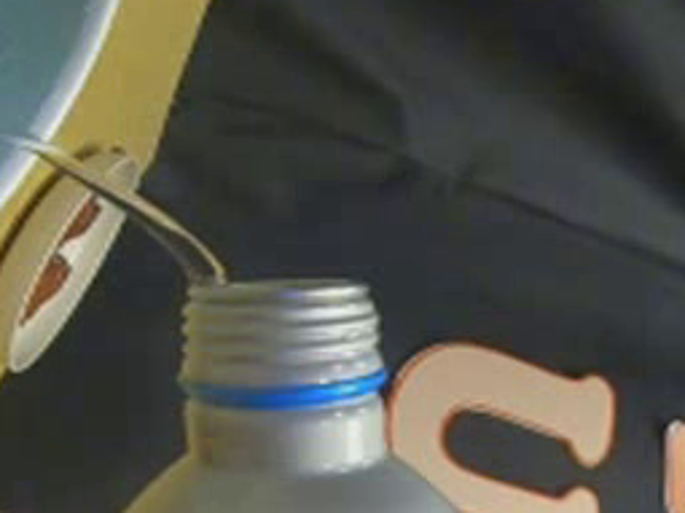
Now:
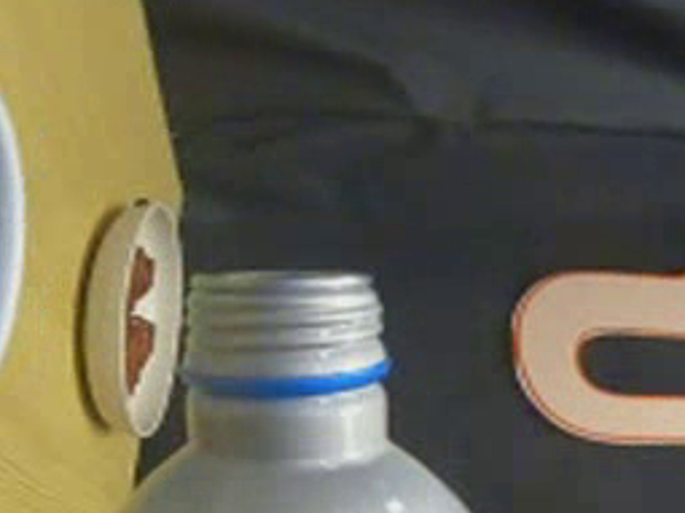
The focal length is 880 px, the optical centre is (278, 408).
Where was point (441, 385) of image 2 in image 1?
hidden
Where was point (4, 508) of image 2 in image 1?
out of view
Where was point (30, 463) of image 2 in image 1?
out of view
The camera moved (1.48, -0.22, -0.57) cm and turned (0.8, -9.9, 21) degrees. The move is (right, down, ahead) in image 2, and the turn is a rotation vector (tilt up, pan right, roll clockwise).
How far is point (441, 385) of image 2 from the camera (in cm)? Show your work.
Match in image 1: hidden, so can't triangulate
Estimated depth ≈ 90.8 cm
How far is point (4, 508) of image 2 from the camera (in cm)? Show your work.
Match in image 1: out of view, so can't triangulate
Estimated depth ≈ 42.4 cm
